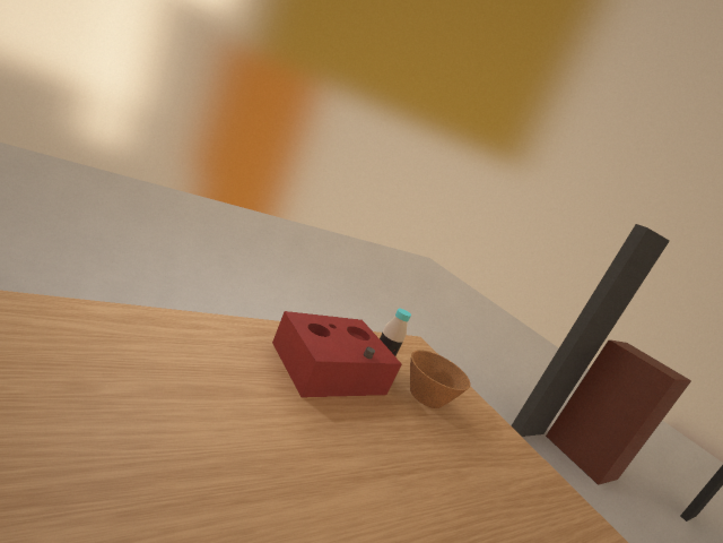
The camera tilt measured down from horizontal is 16 deg.
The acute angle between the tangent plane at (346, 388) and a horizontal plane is 90 deg.
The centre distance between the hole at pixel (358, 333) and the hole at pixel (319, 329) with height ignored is 9.3 cm.
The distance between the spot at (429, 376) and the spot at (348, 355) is 25.0 cm.
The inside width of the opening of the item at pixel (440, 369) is 12.3 cm.
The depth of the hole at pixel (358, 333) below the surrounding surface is 1.5 cm.
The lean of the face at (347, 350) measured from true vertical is 90 deg.
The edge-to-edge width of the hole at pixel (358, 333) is 5.2 cm.
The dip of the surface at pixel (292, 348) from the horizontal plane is 90 deg.
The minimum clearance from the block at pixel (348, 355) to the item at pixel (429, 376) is 3.9 cm.
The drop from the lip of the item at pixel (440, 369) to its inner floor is 6.4 cm.
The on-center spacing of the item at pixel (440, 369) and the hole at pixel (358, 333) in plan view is 18.2 cm.
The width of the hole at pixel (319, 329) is 4.6 cm.
